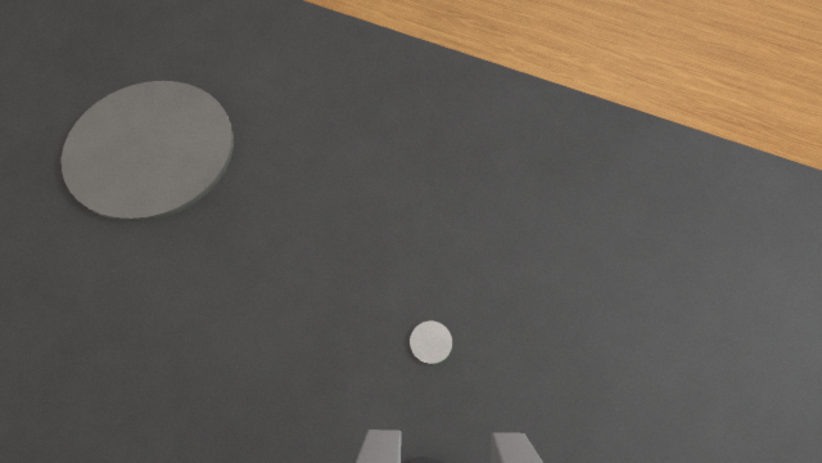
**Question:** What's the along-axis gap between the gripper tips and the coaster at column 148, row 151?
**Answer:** 144 mm.

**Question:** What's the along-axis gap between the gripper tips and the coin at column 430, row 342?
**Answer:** 101 mm.

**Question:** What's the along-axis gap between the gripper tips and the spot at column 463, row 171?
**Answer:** 150 mm.

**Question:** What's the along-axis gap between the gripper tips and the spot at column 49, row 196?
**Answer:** 132 mm.

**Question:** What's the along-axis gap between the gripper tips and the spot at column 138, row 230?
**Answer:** 125 mm.

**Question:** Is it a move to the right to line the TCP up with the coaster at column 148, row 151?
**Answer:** No.

